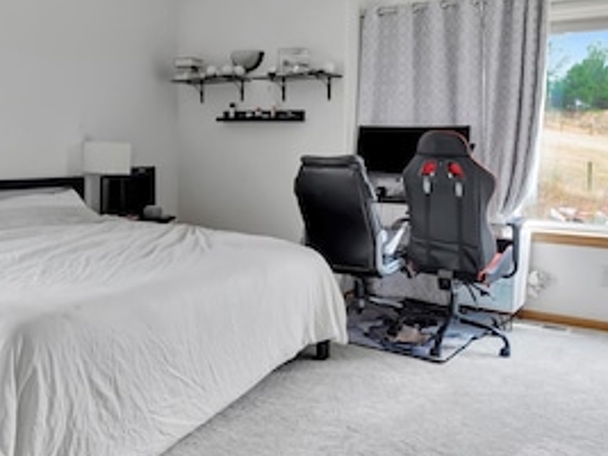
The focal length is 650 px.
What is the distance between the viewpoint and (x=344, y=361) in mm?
3664

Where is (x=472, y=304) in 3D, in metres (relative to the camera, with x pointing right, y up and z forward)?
(1.10, -0.49, 4.68)

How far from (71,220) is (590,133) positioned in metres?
3.47

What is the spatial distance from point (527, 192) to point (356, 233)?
1387 mm

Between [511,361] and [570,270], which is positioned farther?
[570,270]

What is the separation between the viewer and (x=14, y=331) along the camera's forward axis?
6.44 feet

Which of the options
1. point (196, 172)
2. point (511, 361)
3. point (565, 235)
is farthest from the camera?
point (196, 172)

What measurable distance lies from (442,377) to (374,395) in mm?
487

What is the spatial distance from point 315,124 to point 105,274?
8.82ft

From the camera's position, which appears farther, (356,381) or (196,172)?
(196,172)

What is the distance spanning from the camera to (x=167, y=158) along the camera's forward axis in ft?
18.2

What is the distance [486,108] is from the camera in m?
4.56

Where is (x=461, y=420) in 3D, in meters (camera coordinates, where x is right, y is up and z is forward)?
(0.64, -0.80, 3.01)

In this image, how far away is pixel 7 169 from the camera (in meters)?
4.23

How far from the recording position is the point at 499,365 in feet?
12.3

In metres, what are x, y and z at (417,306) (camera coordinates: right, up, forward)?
(0.76, -0.52, 4.80)

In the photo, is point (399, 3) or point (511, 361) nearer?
point (511, 361)

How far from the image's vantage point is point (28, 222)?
12.4 feet

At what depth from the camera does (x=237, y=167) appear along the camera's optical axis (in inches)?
210

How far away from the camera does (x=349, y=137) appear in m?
4.94

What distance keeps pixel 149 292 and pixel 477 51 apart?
123 inches

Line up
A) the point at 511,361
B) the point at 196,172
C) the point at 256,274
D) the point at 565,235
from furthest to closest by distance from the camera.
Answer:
the point at 196,172 > the point at 565,235 > the point at 511,361 > the point at 256,274

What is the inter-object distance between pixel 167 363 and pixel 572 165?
334 centimetres
